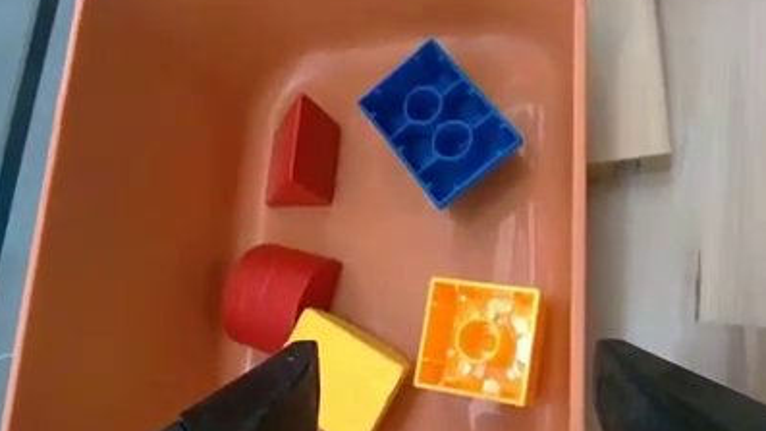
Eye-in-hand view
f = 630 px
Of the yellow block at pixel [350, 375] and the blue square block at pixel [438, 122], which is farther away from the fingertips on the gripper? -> The blue square block.
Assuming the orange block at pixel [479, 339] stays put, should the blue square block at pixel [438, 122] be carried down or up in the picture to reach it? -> Down.
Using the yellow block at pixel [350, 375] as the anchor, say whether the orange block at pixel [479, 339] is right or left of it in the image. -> Right.
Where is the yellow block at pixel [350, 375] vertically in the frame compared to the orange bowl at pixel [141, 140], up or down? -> Down.
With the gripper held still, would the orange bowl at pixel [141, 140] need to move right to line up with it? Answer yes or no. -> Yes.
